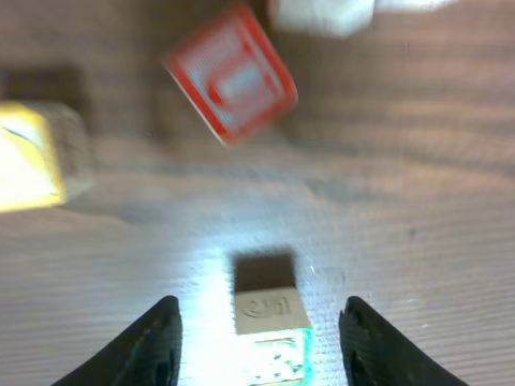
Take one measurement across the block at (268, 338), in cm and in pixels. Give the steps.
Physical size: about 2.8 cm
Edges: (238, 342), (311, 333)
Apparent size = sqrt((311 - 238)^2 + (342 - 333)^2) = 74 px
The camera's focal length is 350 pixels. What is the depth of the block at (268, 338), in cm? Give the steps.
Depth = focal length * physical size / apparent size = 350 * 2.8 / 74 = 13.2 cm
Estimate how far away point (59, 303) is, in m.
0.15
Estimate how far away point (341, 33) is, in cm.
13.6
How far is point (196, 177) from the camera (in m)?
0.14
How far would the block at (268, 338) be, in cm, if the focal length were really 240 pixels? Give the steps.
Depth = focal length * physical size / apparent size = 240 * 2.8 / 74 = 9.1 cm
